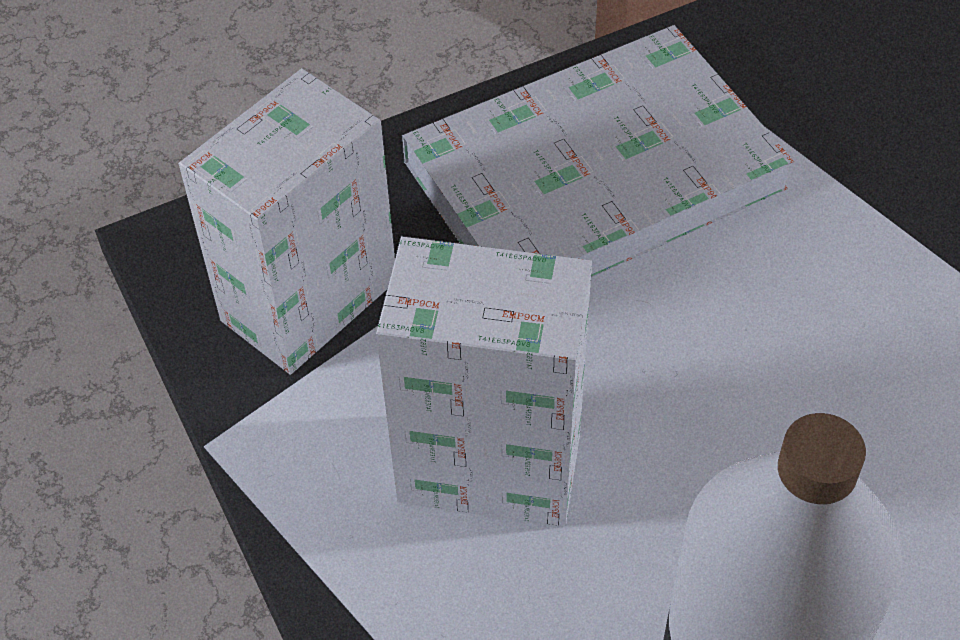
The spot at pixel 70,512 has a depth from the camera of 77.7 inches.
Seen from the camera, the book at 600,157 lies at a depth of 40.1 inches.
The nearer to the camera, of the spot at pixel 201,113 and the box at 293,217, is the box at 293,217.
The Euclidean distance from the book at 600,157 to the box at 293,217 measures 9.8 inches.
